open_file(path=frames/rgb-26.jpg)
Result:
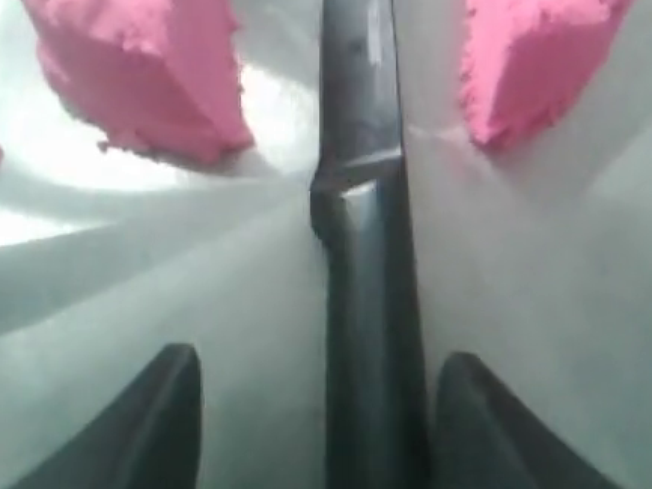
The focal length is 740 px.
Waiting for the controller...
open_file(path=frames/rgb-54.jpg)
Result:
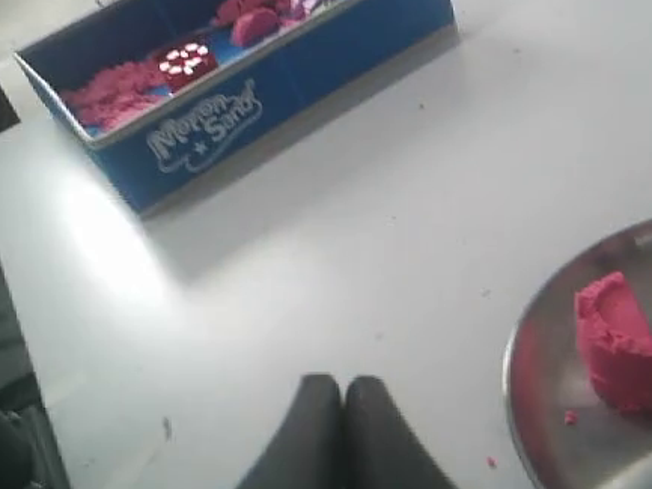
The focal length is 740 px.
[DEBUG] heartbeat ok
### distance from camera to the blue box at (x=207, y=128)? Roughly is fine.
about 67 cm

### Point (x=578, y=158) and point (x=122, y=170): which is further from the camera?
point (x=122, y=170)

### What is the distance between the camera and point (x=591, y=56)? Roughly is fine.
about 62 cm

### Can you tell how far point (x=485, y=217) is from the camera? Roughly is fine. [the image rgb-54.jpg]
about 51 cm

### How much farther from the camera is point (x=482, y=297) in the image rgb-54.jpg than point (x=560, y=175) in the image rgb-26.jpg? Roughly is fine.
30 cm

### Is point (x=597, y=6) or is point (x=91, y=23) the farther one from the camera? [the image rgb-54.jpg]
point (x=91, y=23)

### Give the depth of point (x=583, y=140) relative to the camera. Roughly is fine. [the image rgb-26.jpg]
about 15 cm

